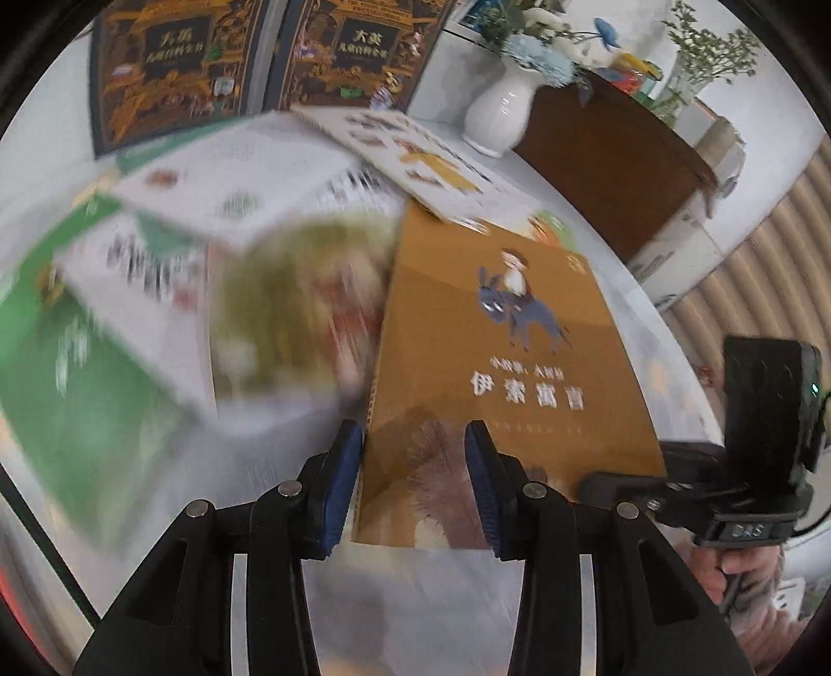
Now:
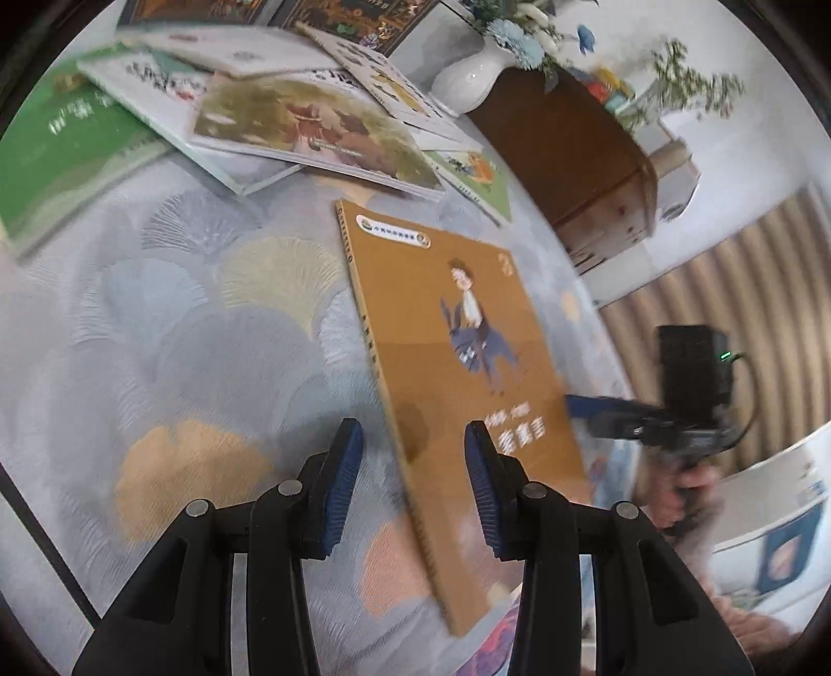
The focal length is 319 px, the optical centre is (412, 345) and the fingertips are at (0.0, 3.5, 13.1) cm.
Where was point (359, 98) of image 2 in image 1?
[393, 215]
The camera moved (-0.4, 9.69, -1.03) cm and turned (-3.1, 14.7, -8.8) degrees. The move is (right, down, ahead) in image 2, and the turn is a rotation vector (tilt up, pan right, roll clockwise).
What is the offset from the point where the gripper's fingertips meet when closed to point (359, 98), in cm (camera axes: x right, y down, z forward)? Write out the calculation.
Match in image 1: (393, 215)
Lens distortion: too large to triangulate
Depth ≈ 20.4 cm
Right of the camera ≈ -4.5 cm
Down from the camera ≈ -20.6 cm
Offset = (right, down, depth) - fingertips = (-4.5, -20.6, 20.4) - (0.0, 3.5, 13.1) = (-4.5, -24.1, 7.3) cm
Would the fingertips close on that exact spot? no
